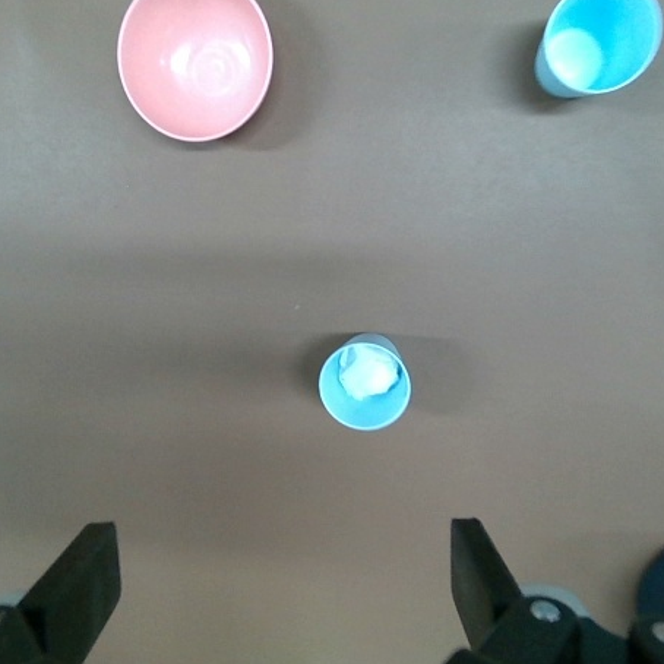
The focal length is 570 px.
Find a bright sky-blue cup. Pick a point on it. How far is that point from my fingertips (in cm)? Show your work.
Where the fingertips would meet: pixel (286, 527), depth ≈ 16.4 cm
Bright sky-blue cup: pixel (373, 413), depth ≈ 51.3 cm
Forward = object depth − fingertip depth = 51.3 − 16.4 = 34.9 cm
Right of the fingertips ≈ 5.6 cm
Down from the fingertips ≈ 2.4 cm
Straight-line distance = √(forward² + right² + down²) = √(34.9² + 5.6² + 2.4²) = 35.4 cm
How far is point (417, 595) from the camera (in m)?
0.607
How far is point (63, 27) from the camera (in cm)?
53.2
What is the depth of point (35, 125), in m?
0.557
